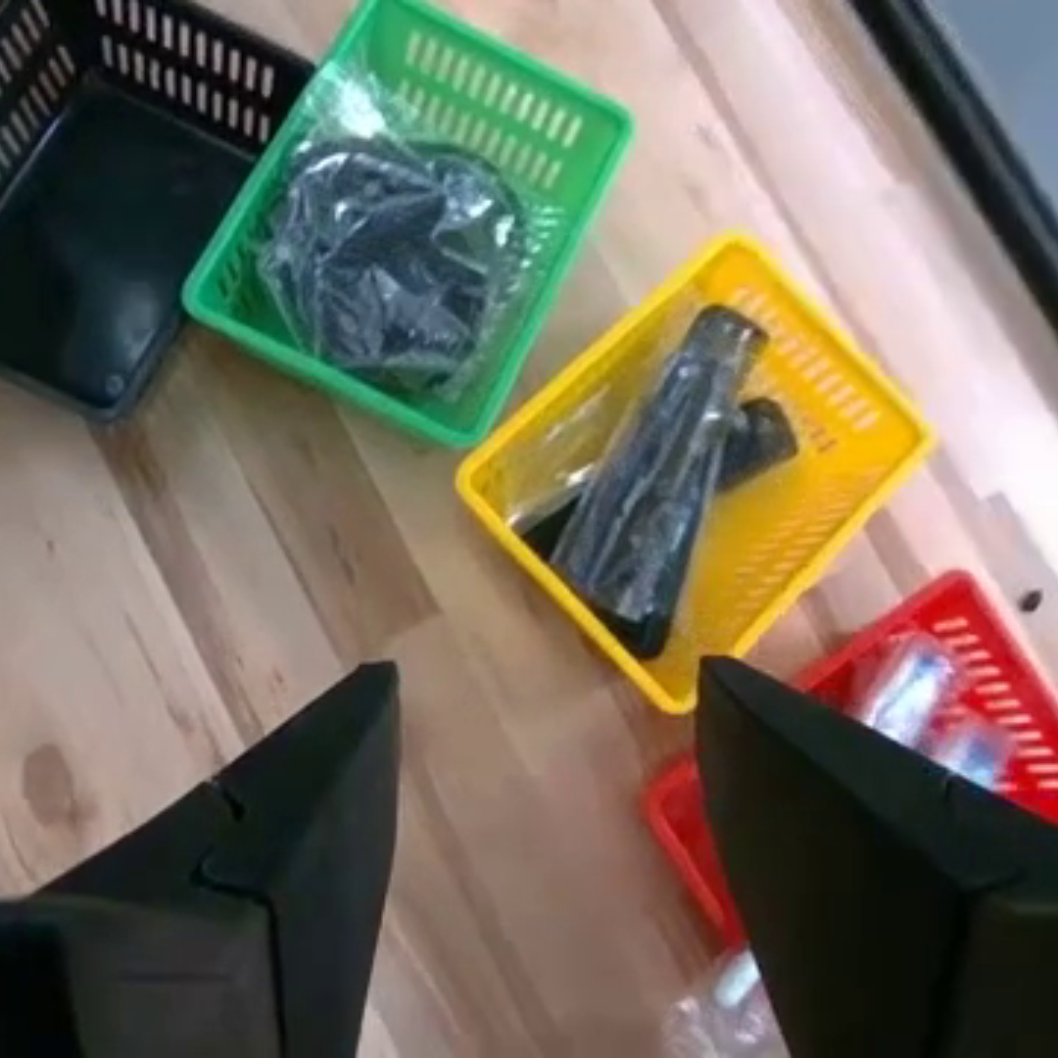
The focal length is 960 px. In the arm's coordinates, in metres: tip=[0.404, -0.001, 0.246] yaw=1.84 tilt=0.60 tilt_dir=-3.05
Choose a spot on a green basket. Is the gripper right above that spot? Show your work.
Green basket: at (489, 101)
Spot straight below the gripper: (412, 734)
Gap right in the picture: about 0.022 m
Gap up in the picture: about 0.246 m
Picture right, in the arm's axes = (cos(yaw), sin(yaw)) = (cos(1.84), sin(1.84)) = (-0.266, 0.964)
Picture up, in the arm's axes = (-sin(yaw), cos(yaw)) = (-0.964, -0.266)
Move = gap right * picture right + gap up * picture up = 0.022 * (-0.266, 0.964) + 0.246 * (-0.964, -0.266) = (-0.243, -0.044) m
New position = tip + move = (0.404, -0.001) + (-0.243, -0.044) = (0.161, -0.045) m
Distance to move = sqrt((-0.243)^2 + (-0.044)^2) = 0.247 m
Lined up (within 0.02 m)? 0.247 >= 0.02, so no
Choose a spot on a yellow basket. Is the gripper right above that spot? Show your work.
Yellow basket: at (783, 524)
Spot straight below the gripper: (412, 734)
Gap right in the picture: about 0.147 m
Gap up in the picture: about 0.085 m
Picture right, in the arm's axes = (cos(yaw), sin(yaw)) = (cos(1.84), sin(1.84)) = (-0.266, 0.964)
Picture up, in the arm's axes = (-sin(yaw), cos(yaw)) = (-0.964, -0.266)
Move = gap right * picture right + gap up * picture up = 0.147 * (-0.266, 0.964) + 0.085 * (-0.964, -0.266) = (-0.121, 0.119) m
New position = tip + move = (0.404, -0.001) + (-0.121, 0.119) = (0.283, 0.118) m
Distance to move = sqrt((-0.121)^2 + 0.119^2) = 0.170 m
Lined up (within 0.02 m)? 0.170 >= 0.02, so no
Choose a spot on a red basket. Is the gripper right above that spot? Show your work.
Red basket: at (1056, 783)
Spot straight below the gripper: (412, 734)
Gap right in the picture: about 0.239 m
Gap up in the picture: about -0.016 m
Picture right, in the arm's axes = (cos(yaw), sin(yaw)) = (cos(1.84), sin(1.84)) = (-0.266, 0.964)
Picture up, in the arm's axes = (-sin(yaw), cos(yaw)) = (-0.964, -0.266)
Move = gap right * picture right + gap up * picture up = 0.239 * (-0.266, 0.964) + (-0.016) * (-0.964, -0.266) = (-0.048, 0.235) m
New position = tip + move = (0.404, -0.001) + (-0.048, 0.235) = (0.356, 0.234) m
Distance to move = sqrt((-0.048)^2 + 0.235^2) = 0.240 m
Lined up (within 0.02 m)? 0.240 >= 0.02, so no
